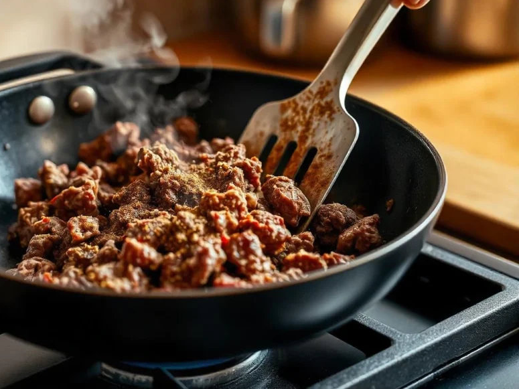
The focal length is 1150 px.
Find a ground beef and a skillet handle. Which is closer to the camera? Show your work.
Ground beef: pixel (173, 216), depth ≈ 56.4 cm
Skillet handle: pixel (20, 70), depth ≈ 71.5 cm
Depths: 56.4 < 71.5
Answer: ground beef
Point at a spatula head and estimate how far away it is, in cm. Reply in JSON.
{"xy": [305, 139], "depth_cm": 64.9}
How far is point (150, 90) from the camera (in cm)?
73.4
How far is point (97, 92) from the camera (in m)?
0.723
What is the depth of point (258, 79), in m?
0.715
